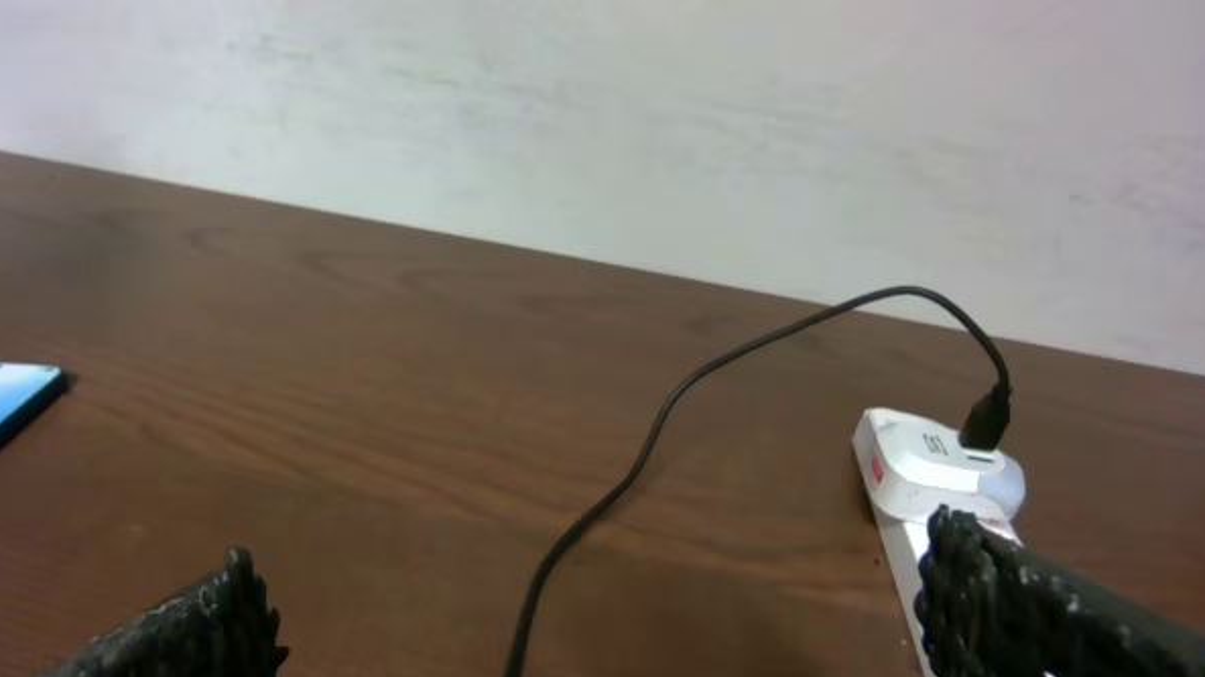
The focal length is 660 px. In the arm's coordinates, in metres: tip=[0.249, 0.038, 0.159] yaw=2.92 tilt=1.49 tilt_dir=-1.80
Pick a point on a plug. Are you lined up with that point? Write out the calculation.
Plug: pixel (986, 419)
Going straight down, the gripper lands: below the image
Error right in the image ~ 0.216 m
Error up in the image ~ 0.207 m
Image right, in the arm's axes = (cos(yaw), sin(yaw)) = (cos(2.92), sin(2.92)) = (-0.976, 0.220)
Image up, in the arm's axes = (-sin(yaw), cos(yaw)) = (-0.220, -0.976)
Move = error right * image right + error up * image up = 0.216 * (-0.976, 0.220) + 0.207 * (-0.220, -0.976) = (-0.256, -0.155) m
New position = tip + move = (0.249, 0.038) + (-0.256, -0.155) = (-0.007, -0.117) m
Distance to move = sqrt((-0.256)**2 + (-0.155)**2) = 0.299 m
Lined up (within 0.02 m)? 0.299 >= 0.02, so no
